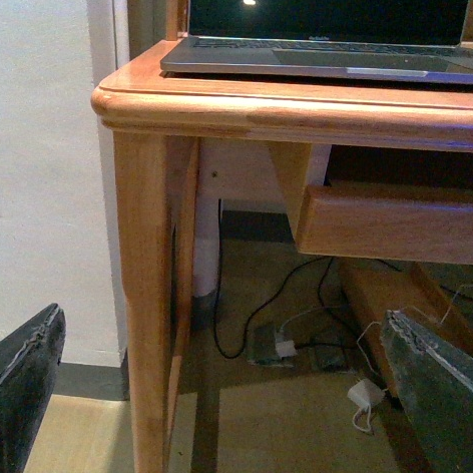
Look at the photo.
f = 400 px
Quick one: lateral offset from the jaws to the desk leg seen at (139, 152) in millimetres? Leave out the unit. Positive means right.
-40

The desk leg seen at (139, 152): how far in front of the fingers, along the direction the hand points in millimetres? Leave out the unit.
185

